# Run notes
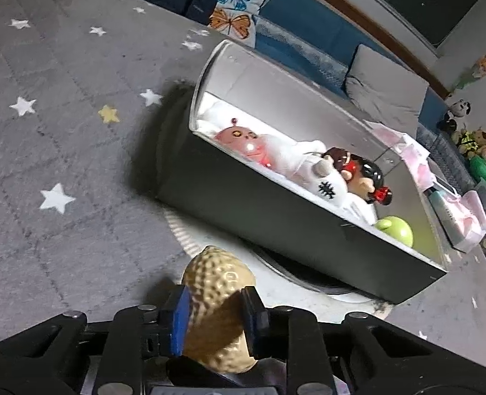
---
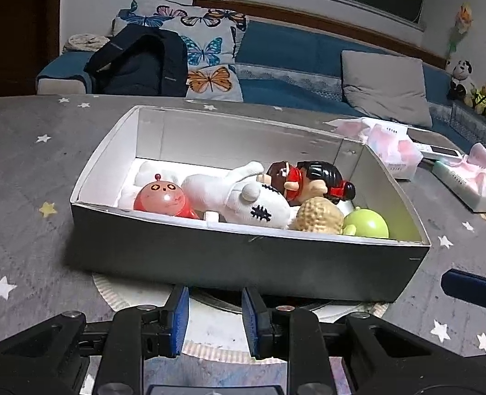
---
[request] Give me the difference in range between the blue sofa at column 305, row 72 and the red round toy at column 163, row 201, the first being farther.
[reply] about 168.7 cm
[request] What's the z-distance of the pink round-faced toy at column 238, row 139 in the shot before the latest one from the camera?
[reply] about 27.3 cm
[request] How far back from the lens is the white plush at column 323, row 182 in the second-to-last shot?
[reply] about 31.5 cm
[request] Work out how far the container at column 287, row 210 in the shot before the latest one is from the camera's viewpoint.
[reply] about 24.4 cm
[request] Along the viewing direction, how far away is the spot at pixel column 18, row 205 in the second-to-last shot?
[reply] about 18.6 cm
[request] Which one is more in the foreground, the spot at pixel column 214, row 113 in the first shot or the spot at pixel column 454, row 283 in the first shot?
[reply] the spot at pixel column 214, row 113 in the first shot
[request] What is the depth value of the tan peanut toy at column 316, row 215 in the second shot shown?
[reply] about 28.1 cm
